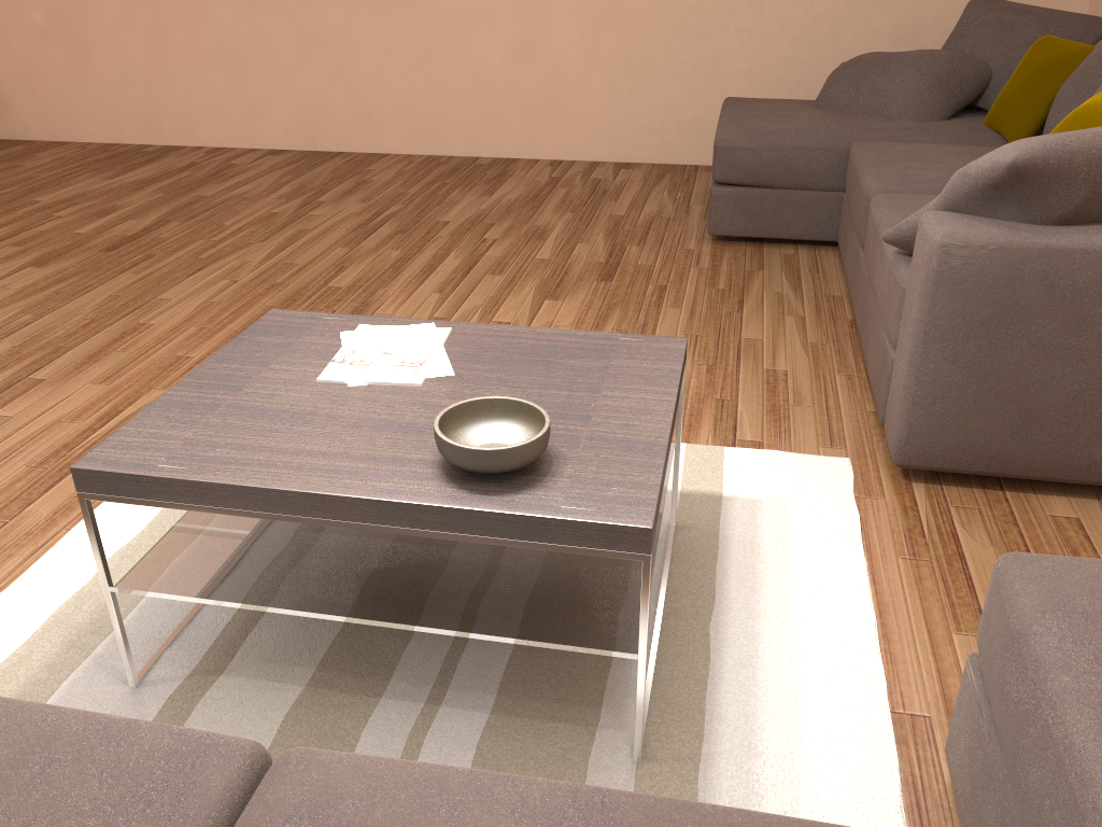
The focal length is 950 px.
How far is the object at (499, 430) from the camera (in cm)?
181.3
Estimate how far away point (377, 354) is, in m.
2.273
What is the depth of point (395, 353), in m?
2.290
